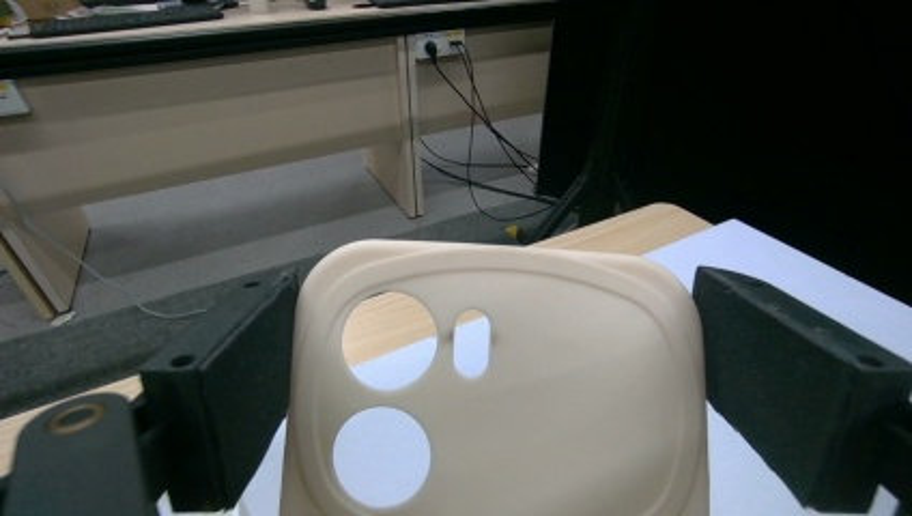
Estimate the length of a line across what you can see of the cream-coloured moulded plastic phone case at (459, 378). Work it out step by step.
Physical size ~ 7.6 cm
Edge pixels: (293, 378), (702, 378)
Size in the image = 702 - 293 = 409 px
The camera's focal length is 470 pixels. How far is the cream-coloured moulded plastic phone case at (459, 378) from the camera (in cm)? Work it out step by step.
Depth = focal length * physical size / size in the image = 470 * 7.6 / 409 = 8.7 cm
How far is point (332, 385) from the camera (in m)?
0.087
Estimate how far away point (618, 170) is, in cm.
142.7
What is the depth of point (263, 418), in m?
0.078
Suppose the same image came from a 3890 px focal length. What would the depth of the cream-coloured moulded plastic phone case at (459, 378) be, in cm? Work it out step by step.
Depth = focal length * physical size / size in the image = 3890 * 7.6 / 409 = 72.3 cm
